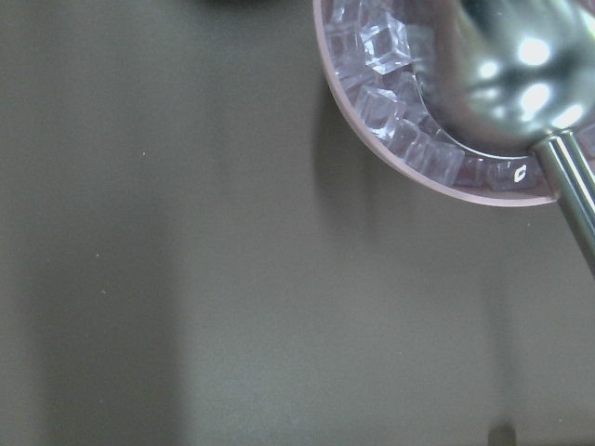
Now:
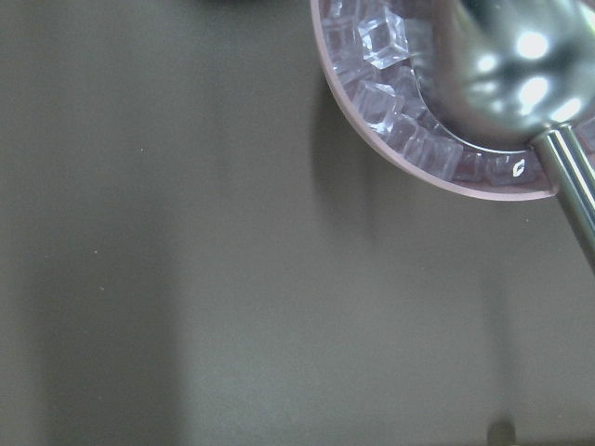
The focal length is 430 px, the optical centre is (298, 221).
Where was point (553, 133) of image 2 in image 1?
[555, 139]
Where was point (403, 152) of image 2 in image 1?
[404, 158]
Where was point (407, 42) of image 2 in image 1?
[409, 47]
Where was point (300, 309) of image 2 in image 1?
[301, 313]
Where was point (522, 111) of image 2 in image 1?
[524, 118]
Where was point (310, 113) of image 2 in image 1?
[311, 118]
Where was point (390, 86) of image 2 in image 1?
[391, 92]
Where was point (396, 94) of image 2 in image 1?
[398, 99]
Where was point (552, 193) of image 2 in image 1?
[553, 199]
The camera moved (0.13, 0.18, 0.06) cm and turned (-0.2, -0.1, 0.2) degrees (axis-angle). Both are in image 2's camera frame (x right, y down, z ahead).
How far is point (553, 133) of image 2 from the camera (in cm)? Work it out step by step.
Same point in image 1: (555, 139)
Lens distortion: small
Without the rotation = (555, 139) rotated by (0.2, 0.1, -0.2) degrees = (556, 136)
Disparity in x = 556 - 553 = 3 px, too small to triangulate
Estimated depth: about 20.5 cm
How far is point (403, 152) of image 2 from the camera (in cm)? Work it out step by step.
Same point in image 1: (404, 158)
Lens distortion: small
Without the rotation = (404, 158) rotated by (0.2, 0.1, -0.2) degrees = (405, 156)
Disparity in y = 156 - 152 = 4 px, too small to triangulate
Estimated depth: about 23.8 cm
